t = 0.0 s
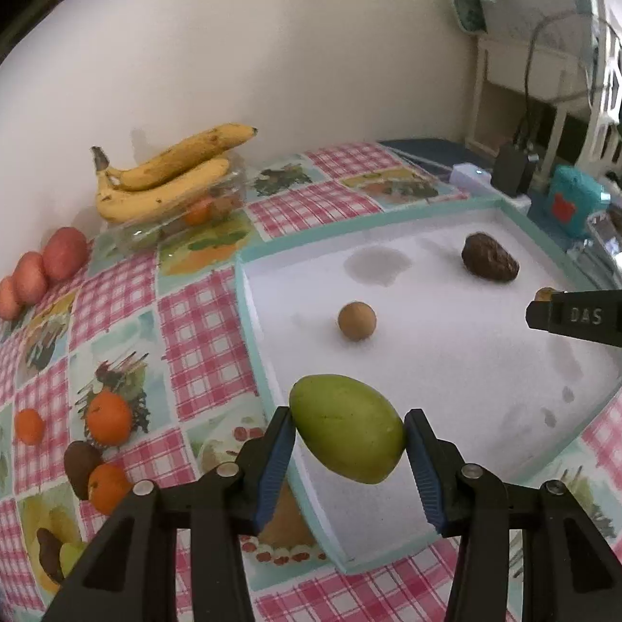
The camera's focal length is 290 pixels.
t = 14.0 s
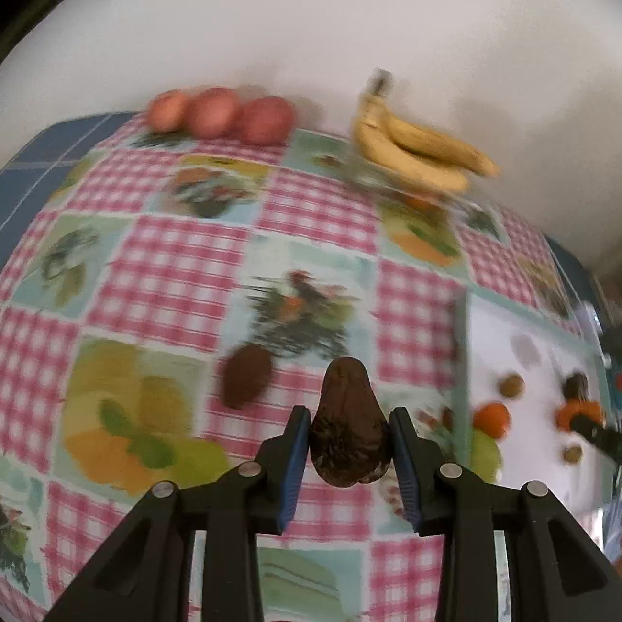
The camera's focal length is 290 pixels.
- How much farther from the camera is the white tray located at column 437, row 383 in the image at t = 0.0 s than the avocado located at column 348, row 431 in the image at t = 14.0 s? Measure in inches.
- 3.2 inches
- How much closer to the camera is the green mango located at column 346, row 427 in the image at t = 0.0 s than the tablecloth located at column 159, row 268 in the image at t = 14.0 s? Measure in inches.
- 4.0 inches
